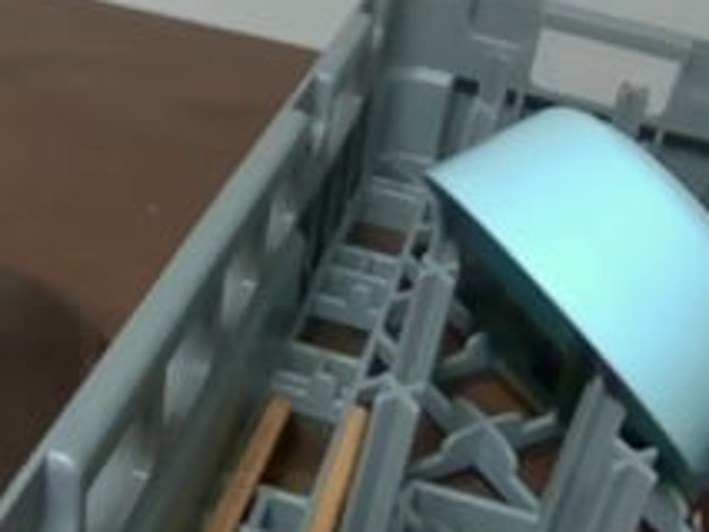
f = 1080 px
Question: If I'm looking through this camera, how far away is the point at column 560, row 31? Round it. Answer in a sentence.
Answer: It's roughly 0.45 m from the lens.

Question: What's the camera's distance to the point at column 540, row 61? Round it. Tell me briefly.
Answer: 0.48 m or so.

Question: Find the real distance, not the image one, between the point at column 560, row 31 and the point at column 554, row 507. Round it. Answer in a sentence.
Answer: The distance is about 0.22 m.

Question: What's the depth to the point at column 128, row 517? Round it. Tell me briefly.
Answer: Looks like 0.23 m.

Question: Guess how far the point at column 191, row 340 is from the lens. Round it. Tell me briefly.
Answer: Estimated at 0.27 m.

Question: What's the distance between the point at column 540, row 61 and the point at column 128, row 517? Round it. Tell me briefly.
Answer: roughly 0.32 m

Question: Does the point at column 411, row 174 fall at a range of less than 0.2 m from the camera?
Answer: no

Question: What is the Euclidean distance between the point at column 191, row 340 and the point at column 411, row 174? Round it. Answer in a sentence.
Answer: The distance is about 0.23 m.

